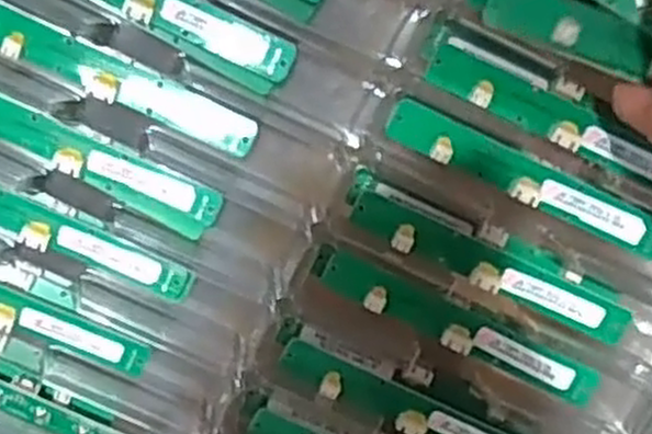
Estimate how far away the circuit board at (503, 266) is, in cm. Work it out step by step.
Edges: (350, 205), (626, 330)
Physical size ≈ 14.2 cm
Apparent size = sqrt((626 - 350)^2 + (330 - 205)^2) = 303 px
Focal length ≈ 870 px
Distance from the camera = focal length * physical size / apparent size = 870 * 14.2 / 303 = 40.8 cm
